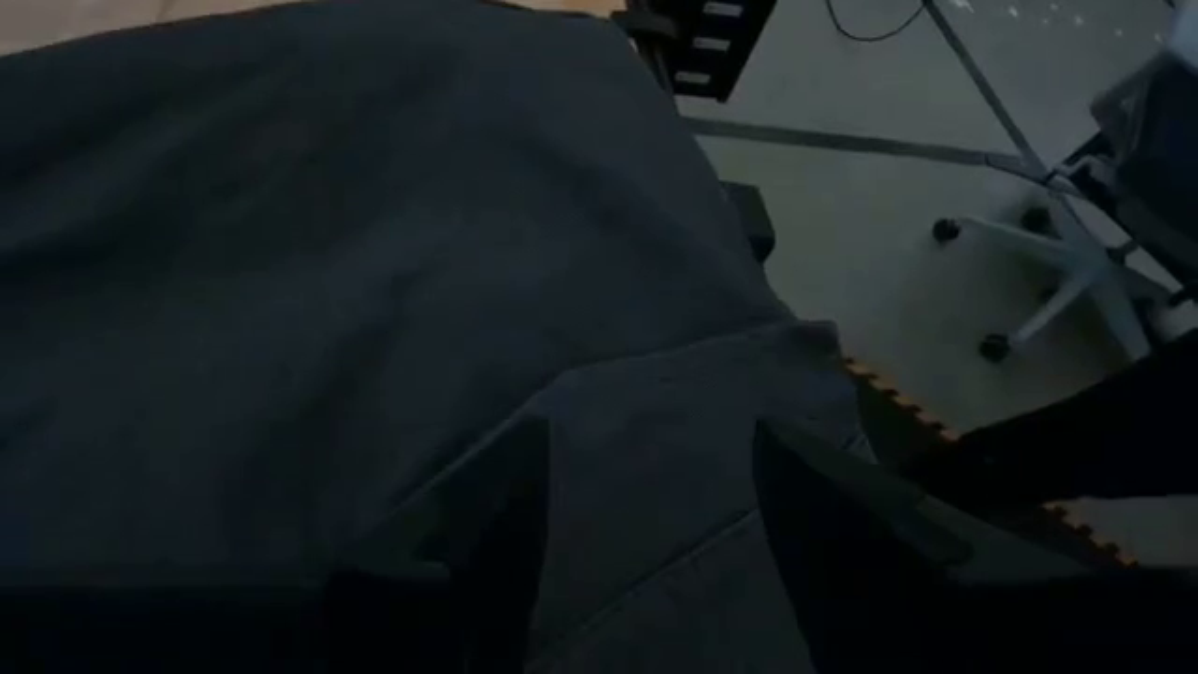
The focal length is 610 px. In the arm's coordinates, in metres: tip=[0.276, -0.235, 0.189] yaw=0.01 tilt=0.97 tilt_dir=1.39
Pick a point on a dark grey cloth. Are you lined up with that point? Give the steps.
Dark grey cloth: at (644, 476)
Spot straight below the gripper: (594, 525)
Offset right in the picture ≈ 0.012 m
Offset up in the picture ≈ 0.013 m
Picture right, in the arm's axes = (cos(yaw), sin(yaw)) = (cos(0.01), sin(0.01)) = (1.000, 0.010)
Picture up, in the arm's axes = (-sin(yaw), cos(yaw)) = (-0.010, 1.000)
Move = offset right * picture right + offset up * picture up = 0.012 * (1.000, 0.010) + 0.013 * (-0.010, 1.000) = (0.012, 0.013) m
New position = tip + move = (0.276, -0.235) + (0.012, 0.013) = (0.288, -0.222) m
Length of the move = sqrt(0.012^2 + 0.013^2) = 0.018 m
Lined up (within 0.02 m)? 0.018 < 0.02, so yes
